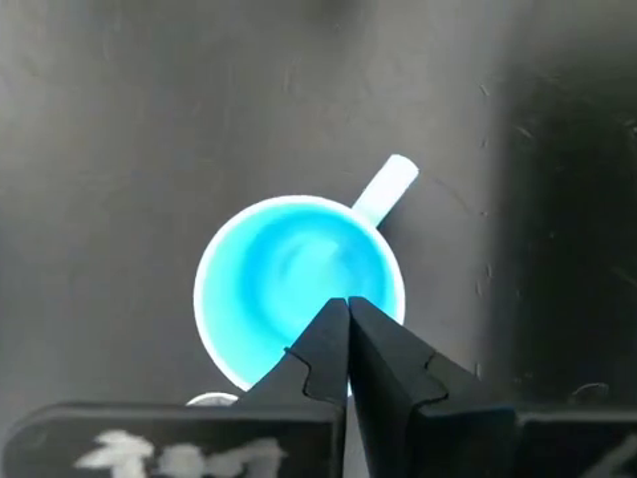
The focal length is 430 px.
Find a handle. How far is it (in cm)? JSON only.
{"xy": [388, 186], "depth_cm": 17.9}
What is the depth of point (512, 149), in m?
0.25
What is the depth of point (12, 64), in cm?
29.0
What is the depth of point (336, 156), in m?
0.26
